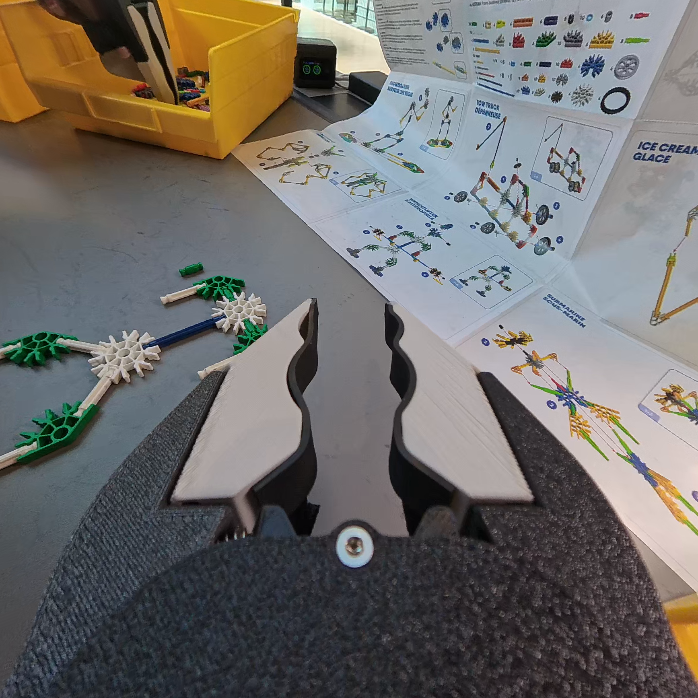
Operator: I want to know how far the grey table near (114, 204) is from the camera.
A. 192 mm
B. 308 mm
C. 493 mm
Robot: B
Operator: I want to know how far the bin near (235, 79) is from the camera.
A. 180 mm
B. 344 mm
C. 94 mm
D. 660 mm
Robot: B
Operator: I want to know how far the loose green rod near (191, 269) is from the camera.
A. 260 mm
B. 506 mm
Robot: A
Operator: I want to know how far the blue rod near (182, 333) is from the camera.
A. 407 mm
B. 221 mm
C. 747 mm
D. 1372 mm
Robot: B
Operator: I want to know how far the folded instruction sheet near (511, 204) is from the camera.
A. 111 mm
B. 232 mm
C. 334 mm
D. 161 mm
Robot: C
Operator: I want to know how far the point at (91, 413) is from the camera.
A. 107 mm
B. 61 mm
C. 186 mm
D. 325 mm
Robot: C
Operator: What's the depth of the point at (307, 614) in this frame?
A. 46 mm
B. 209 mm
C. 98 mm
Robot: A
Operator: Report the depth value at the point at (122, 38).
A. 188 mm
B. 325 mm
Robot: B
